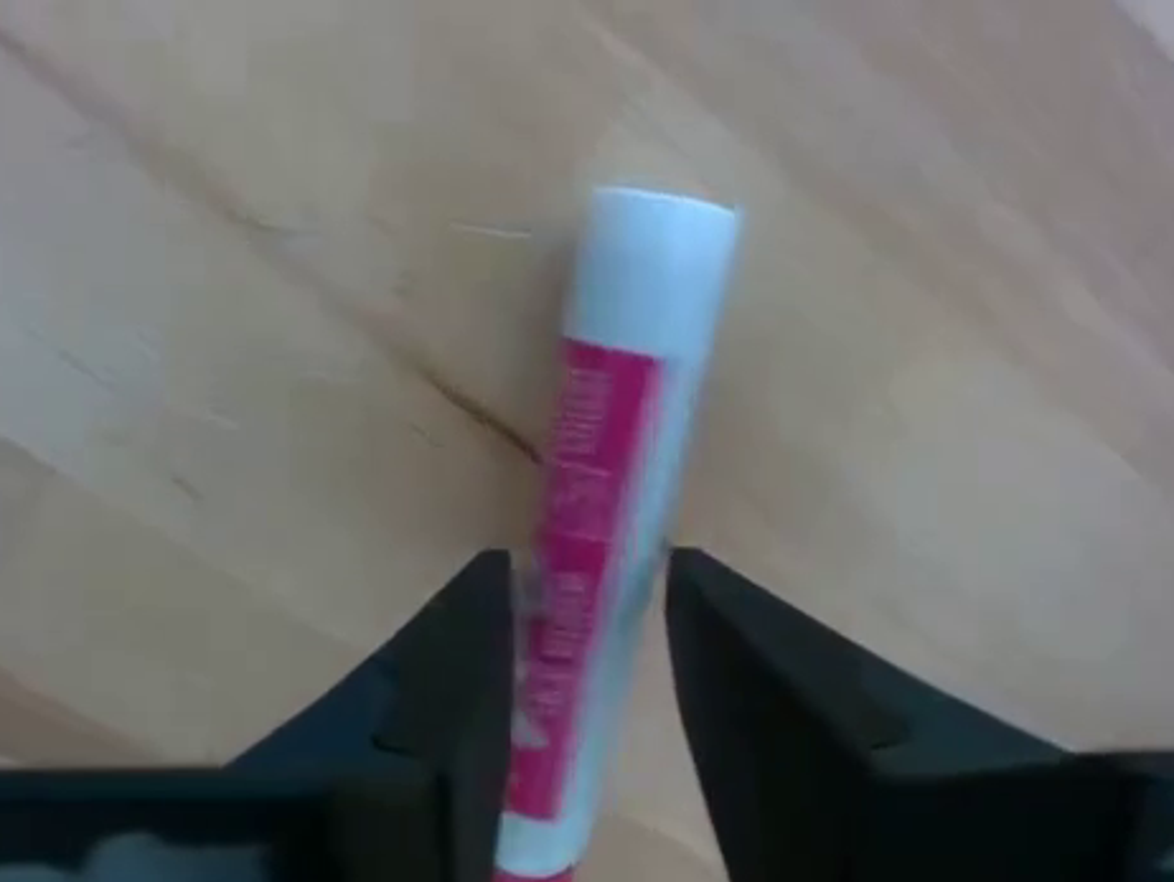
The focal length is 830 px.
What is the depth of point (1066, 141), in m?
0.116
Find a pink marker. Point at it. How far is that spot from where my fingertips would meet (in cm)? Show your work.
Where the fingertips would meet: pixel (607, 591), depth ~ 10.9 cm
Pink marker: pixel (659, 245), depth ~ 9.6 cm
Ahead = object depth - fingertip depth = 9.6 - 10.9 = -1.3 cm
Right of the fingertips ~ 0.5 cm
Down from the fingertips ~ -4.2 cm
Straight-line distance = sqrt(ahead**2 + right**2 + down**2) = sqrt((-1.3)**2 + 0.5**2 + (-4.2)**2) = 4.4 cm
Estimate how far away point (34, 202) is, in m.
0.111
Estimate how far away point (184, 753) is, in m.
0.134
